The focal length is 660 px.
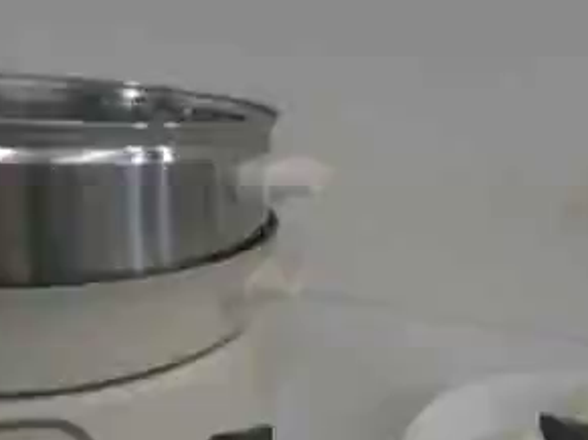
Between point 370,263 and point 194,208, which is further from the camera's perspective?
point 370,263

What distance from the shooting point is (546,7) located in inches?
23.49

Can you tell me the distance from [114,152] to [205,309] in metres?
0.100

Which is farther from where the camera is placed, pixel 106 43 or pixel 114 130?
pixel 106 43

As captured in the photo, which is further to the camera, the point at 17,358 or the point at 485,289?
the point at 485,289

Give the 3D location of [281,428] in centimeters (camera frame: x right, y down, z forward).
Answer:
(-0.8, 15.4, 47.8)

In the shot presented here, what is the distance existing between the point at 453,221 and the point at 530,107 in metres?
0.133

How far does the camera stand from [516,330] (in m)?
0.642

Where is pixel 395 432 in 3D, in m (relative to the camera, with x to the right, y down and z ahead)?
(0.074, 0.155, 0.465)

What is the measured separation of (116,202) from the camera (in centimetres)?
32.2

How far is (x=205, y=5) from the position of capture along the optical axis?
0.682 metres

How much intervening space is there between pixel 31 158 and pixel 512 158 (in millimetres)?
466

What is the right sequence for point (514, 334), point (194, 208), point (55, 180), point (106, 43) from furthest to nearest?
point (106, 43)
point (514, 334)
point (194, 208)
point (55, 180)

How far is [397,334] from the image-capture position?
24.97 inches

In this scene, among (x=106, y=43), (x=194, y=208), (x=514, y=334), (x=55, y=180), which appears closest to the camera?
(x=55, y=180)

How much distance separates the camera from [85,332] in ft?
1.088

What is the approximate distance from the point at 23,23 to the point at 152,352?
51.4 cm

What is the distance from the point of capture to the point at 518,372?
21.69 inches

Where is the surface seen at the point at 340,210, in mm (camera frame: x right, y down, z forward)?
(50, -8, 693)

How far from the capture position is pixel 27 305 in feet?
1.038

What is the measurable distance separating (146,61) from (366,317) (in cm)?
34.7

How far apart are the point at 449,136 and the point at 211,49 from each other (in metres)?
0.254

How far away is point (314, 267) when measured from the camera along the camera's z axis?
0.714 metres
